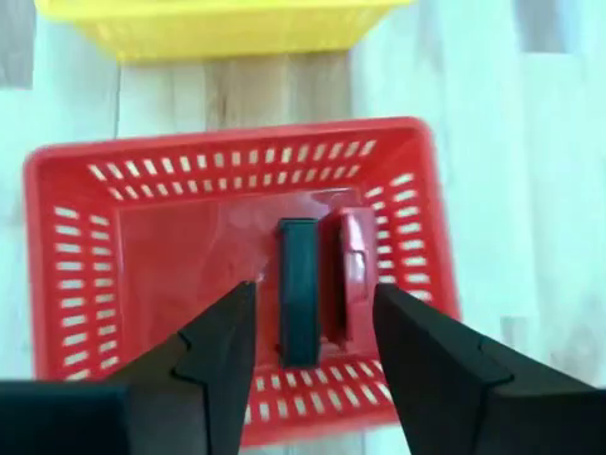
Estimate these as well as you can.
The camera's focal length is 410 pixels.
(1) Depth-wise, point (471, 23) or point (457, 401): which comes first? Answer in a sentence.
Solution: Comparing point (471, 23) with point (457, 401), the nearer to the camera is point (457, 401).
(2) How far away does point (500, 34) sit from the point where this was shot (centimetres)? Answer in a sentence.
Solution: The distance from the camera to point (500, 34) is 24.2 centimetres.
(3) Tell me if point (30, 202) is farther away than point (125, 95).
Solution: No.
(4) For this image, determine the depth of point (500, 266). In centimetres, please. Answer in a sentence.
Solution: The image puts point (500, 266) at a depth of 22.4 centimetres.
(5) Depth to point (452, 229), please. In centimetres, please. Answer in a sentence.
Solution: Point (452, 229) is at a depth of 22.2 centimetres.
(6) Point (471, 23) is how far from point (500, 34) (centimetres)? Answer in a sentence.
Solution: The direct distance between point (500, 34) and point (471, 23) works out to 1.8 centimetres.
(7) What distance separates point (125, 95) from point (30, 202) (centimetres)? Answer in a sentence.
Solution: Point (125, 95) and point (30, 202) sit about 8.9 centimetres from each other.
